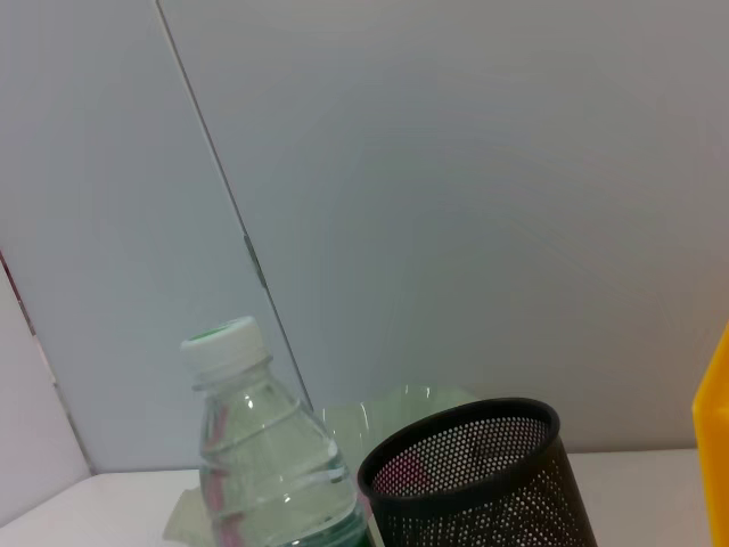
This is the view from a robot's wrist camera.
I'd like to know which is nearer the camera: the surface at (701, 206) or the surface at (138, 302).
the surface at (701, 206)
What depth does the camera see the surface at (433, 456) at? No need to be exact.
12 inches
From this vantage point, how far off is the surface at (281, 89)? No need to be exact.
20 inches
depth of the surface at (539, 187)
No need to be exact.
17 inches
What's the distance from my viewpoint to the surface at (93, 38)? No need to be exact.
24 inches
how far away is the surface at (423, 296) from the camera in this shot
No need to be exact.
20 inches
